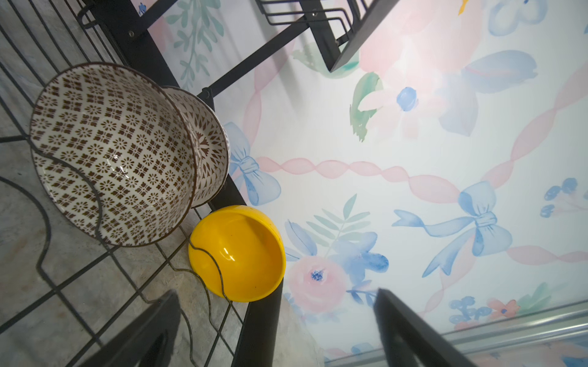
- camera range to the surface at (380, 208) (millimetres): 355
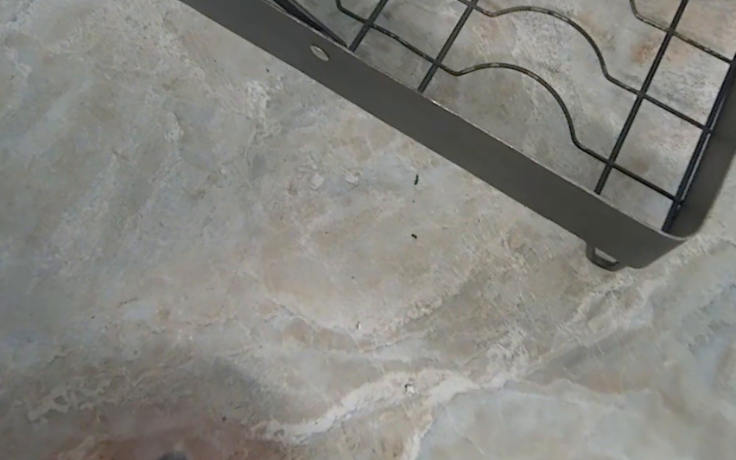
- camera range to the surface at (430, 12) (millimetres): 292
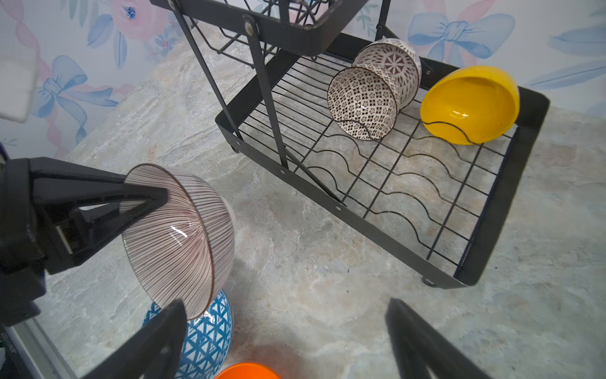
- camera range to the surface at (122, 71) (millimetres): 577
